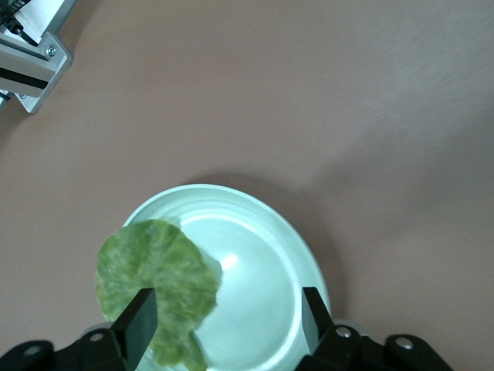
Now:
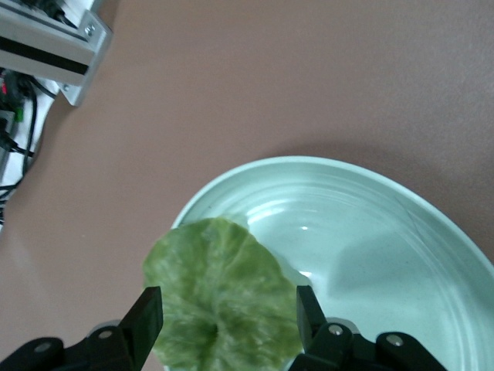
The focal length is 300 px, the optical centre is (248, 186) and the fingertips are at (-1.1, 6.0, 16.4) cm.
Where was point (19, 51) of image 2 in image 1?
out of view
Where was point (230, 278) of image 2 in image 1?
[165, 262]
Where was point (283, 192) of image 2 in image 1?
[206, 205]
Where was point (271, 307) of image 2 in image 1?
[193, 282]
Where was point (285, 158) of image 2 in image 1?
[207, 185]
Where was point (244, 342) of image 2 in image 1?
[173, 306]
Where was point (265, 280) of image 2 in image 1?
[190, 264]
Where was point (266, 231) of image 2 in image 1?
[193, 230]
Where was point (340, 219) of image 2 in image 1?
[240, 224]
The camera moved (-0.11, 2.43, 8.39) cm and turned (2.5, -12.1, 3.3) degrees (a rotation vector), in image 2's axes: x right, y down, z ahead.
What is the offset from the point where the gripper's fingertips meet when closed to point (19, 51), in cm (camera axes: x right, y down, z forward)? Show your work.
In image 1: out of view, so can't triangulate
Estimated depth ≈ 22.3 cm
Right of the camera ≈ -17.2 cm
Down from the camera ≈ -10.2 cm
From the fingertips = (right, down, depth) - fingertips = (-17.2, -10.2, 22.3) - (-1.1, 6.0, 16.4) = (-16.1, -16.2, 5.9) cm
Is that point where the fingertips would close? no
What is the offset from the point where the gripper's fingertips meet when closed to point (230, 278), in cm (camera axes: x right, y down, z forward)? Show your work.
In image 1: (165, 262)
Lens distortion: small
With the camera's turn undone = (165, 262) rotated by (-2.5, 12.1, -3.3) degrees = (234, 276)
Shift in x = 234 - 230 = 4 px, too small to triangulate
Estimated depth ≈ 17.7 cm
Right of the camera = (x - centre x) × depth / focal length = (230 - 248) × 17.7 / 300 = -1.1 cm
Down from the camera = (y - centre y) × depth / focal length = (278 - 186) × 17.7 / 300 = 5.4 cm
From the fingertips = (right, down, depth) - fingertips = (-1.1, 5.4, 17.7) - (-1.1, 6.0, 16.4) = (0.0, -0.6, 1.3) cm
Is that point where the fingertips would close? maybe
